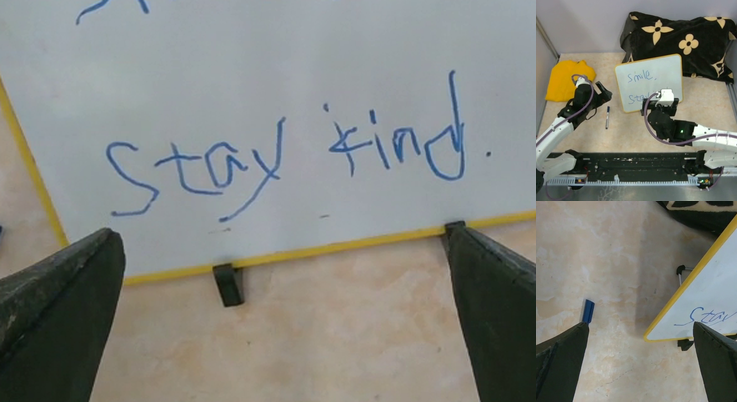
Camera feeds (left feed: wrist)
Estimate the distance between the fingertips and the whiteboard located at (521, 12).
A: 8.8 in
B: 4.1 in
A
